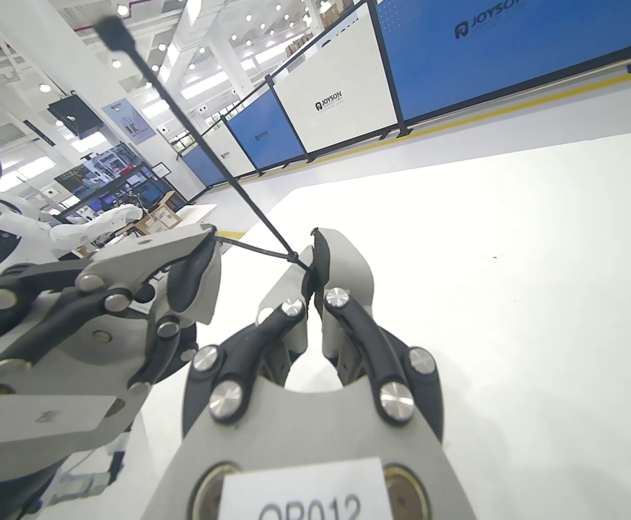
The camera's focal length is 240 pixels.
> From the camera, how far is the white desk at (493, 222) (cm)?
26.8 cm
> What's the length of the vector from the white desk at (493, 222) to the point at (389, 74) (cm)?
236.2 cm
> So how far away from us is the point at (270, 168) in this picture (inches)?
142.3 in
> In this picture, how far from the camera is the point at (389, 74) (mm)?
2003 mm
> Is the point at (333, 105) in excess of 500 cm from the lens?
no
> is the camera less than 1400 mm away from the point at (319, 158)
no
